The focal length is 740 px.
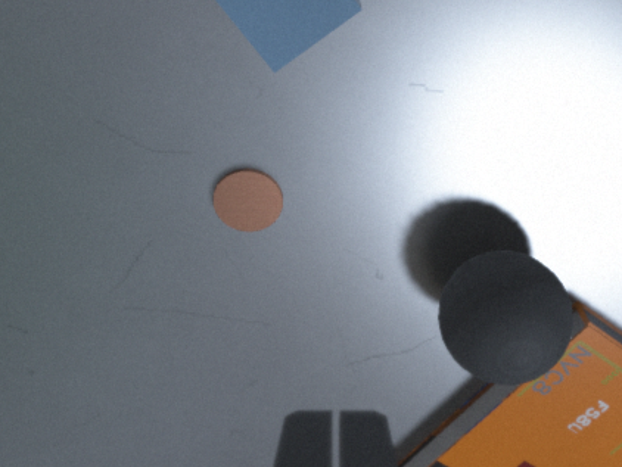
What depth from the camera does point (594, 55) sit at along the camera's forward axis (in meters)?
0.201

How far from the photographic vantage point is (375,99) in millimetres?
208

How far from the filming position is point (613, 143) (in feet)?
0.703

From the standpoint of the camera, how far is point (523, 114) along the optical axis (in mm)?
210

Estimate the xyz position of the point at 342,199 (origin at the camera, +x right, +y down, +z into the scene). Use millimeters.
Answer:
(10, -10, 224)

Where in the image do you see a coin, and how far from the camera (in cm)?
(248, 199), 22.2 cm

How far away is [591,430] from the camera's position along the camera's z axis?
0.841 feet

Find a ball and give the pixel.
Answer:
[506,317]

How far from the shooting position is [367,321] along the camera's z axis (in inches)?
9.76

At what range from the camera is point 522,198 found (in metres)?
0.224

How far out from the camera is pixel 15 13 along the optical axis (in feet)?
0.643

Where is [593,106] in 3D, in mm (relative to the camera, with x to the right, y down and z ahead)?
(82, -37, 208)
